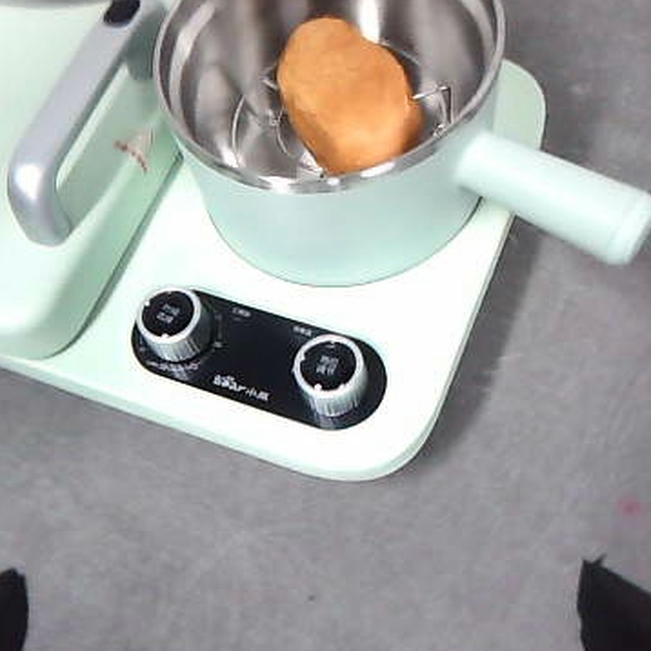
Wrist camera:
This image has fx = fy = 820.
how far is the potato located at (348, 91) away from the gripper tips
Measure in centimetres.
Approx. 29cm
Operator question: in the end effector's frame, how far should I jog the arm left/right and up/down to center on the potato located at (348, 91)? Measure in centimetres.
2cm to the right, 7cm up
